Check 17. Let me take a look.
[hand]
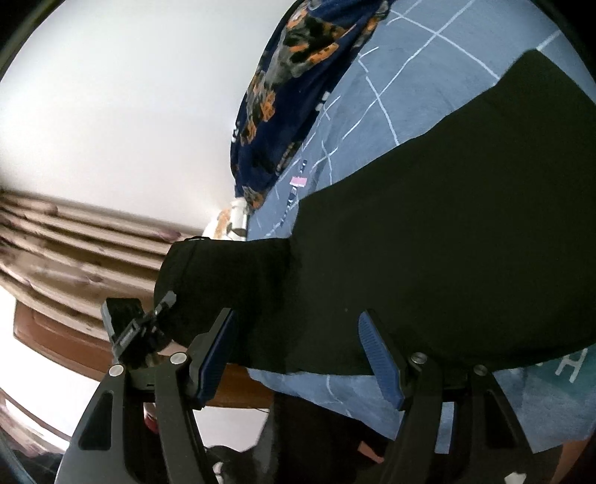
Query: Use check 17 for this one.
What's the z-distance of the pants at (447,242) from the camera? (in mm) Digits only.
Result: 116
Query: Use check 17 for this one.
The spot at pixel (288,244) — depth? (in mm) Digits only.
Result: 342
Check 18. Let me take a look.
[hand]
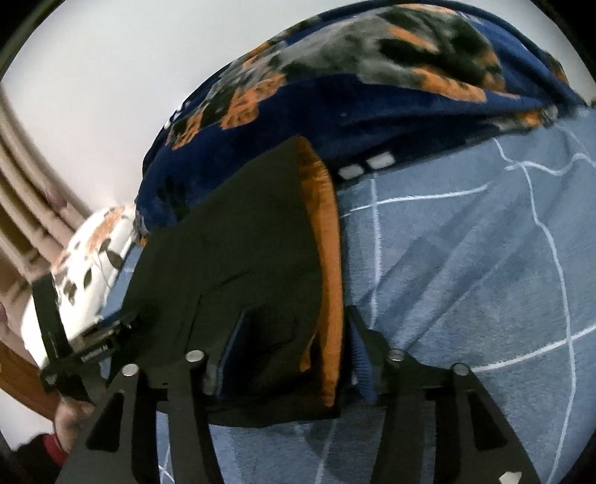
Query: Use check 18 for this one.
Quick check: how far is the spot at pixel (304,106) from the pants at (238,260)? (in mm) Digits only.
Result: 127
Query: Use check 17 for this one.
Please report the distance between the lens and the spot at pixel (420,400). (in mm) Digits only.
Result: 53
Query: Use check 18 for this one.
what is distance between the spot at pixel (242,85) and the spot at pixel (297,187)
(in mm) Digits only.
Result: 153
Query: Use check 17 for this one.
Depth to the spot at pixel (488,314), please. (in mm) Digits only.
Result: 82
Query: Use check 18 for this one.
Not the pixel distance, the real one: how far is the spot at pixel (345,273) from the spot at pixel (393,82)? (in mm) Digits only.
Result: 142
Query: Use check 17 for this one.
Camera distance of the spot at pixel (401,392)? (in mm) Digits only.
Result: 62
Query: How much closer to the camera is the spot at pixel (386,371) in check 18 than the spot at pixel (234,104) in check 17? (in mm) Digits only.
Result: 496
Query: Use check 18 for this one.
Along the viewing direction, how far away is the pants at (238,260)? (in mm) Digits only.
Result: 156
